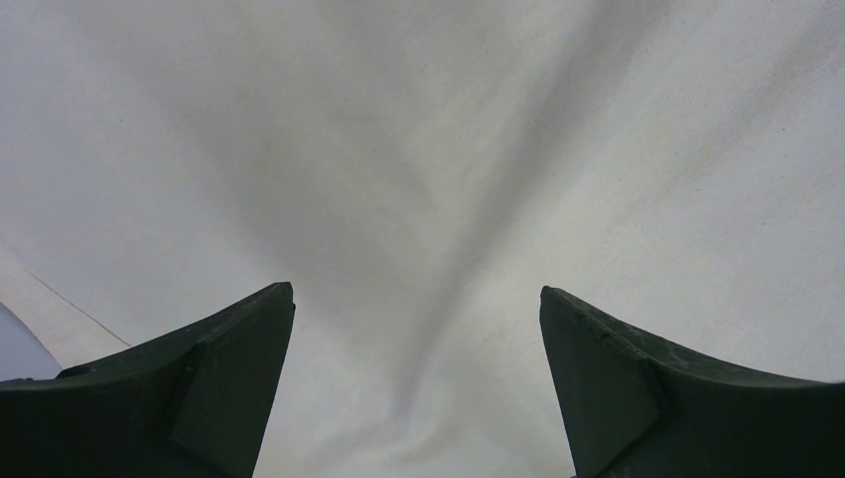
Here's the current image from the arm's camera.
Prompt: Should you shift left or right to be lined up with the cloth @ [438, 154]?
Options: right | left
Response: right

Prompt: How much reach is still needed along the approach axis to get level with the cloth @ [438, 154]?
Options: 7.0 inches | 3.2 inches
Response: 3.2 inches

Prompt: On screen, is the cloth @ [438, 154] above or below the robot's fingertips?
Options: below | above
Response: above

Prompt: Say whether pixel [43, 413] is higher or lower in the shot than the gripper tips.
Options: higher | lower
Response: lower

